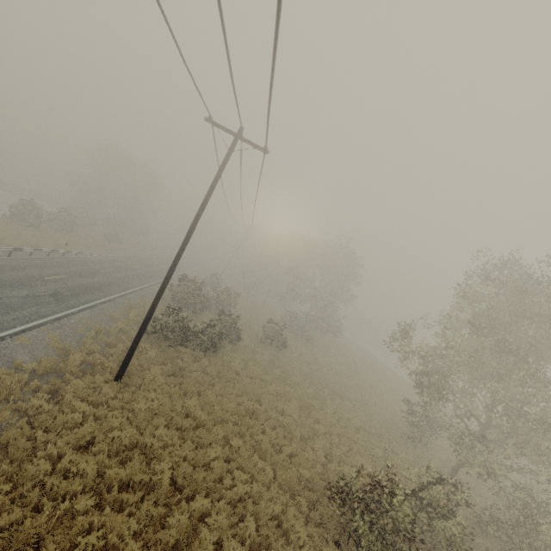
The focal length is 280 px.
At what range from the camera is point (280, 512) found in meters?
9.38

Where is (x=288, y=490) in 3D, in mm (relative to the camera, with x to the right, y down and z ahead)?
(499, 8034, 10305)

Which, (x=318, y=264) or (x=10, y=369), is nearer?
(x=10, y=369)

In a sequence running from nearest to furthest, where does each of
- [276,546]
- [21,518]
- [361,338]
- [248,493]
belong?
[21,518] < [276,546] < [248,493] < [361,338]

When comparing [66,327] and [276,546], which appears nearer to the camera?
[276,546]

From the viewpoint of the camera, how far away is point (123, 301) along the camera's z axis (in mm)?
21688

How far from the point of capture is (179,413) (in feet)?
38.9

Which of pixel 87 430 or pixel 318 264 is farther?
pixel 318 264

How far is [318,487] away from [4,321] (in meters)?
15.3

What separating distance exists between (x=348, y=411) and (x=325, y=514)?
424 inches

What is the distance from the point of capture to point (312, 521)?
32.1ft

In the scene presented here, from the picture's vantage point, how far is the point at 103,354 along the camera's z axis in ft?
45.2

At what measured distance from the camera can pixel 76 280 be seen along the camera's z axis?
20891 millimetres

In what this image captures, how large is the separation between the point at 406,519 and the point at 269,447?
17.9ft

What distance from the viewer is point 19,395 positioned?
9023 mm

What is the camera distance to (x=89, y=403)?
10.3 meters

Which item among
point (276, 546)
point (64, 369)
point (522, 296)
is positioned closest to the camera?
point (276, 546)

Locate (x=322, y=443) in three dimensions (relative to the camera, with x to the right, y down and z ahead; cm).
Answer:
(240, 862, 1412)

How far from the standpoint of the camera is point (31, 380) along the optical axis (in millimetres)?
10102
